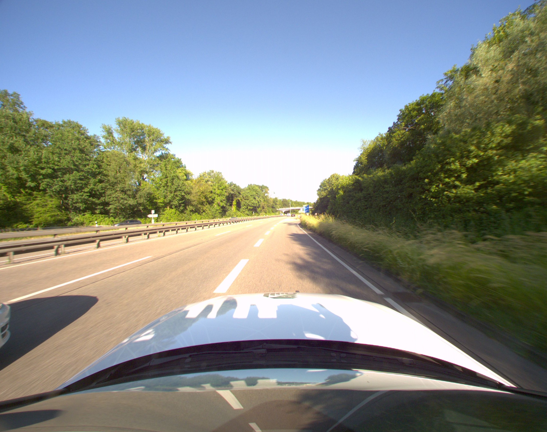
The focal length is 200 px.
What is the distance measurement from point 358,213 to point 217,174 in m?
69.2

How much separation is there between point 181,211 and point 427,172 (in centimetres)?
6191

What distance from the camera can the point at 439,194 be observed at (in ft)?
29.9

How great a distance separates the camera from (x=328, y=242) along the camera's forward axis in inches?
444

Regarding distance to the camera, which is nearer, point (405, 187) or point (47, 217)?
point (405, 187)

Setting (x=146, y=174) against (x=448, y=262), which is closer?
(x=448, y=262)

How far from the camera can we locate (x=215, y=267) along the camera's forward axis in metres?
6.01

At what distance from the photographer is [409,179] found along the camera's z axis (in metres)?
11.3

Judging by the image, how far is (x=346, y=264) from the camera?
623 cm

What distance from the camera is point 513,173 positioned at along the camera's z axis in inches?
286

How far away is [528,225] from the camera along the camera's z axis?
6019 mm

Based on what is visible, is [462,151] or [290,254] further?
[462,151]

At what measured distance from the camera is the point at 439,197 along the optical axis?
359 inches

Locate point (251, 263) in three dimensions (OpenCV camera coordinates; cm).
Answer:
(-82, 151, 644)

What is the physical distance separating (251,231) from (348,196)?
11.0 meters

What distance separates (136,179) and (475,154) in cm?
4990

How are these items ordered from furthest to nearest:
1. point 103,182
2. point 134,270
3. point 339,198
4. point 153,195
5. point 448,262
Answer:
point 153,195 → point 103,182 → point 339,198 → point 134,270 → point 448,262

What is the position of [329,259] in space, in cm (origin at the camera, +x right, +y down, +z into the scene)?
(173, 147, 675)

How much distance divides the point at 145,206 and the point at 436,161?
204 feet

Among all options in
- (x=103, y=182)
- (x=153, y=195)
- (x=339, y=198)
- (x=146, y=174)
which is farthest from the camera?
(x=146, y=174)

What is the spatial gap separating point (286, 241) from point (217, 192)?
70.7 m

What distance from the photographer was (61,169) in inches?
1396

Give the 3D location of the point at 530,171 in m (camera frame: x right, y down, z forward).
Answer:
(8.94, -1.51, 7.23)
